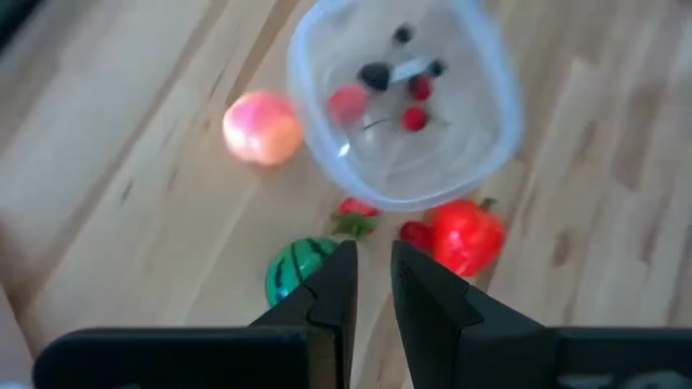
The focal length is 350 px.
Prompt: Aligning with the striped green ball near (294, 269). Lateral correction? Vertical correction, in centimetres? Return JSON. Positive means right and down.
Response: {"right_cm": -4.4, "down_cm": 6.1}

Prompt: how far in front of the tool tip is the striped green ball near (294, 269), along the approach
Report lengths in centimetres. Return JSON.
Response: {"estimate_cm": 9.2}

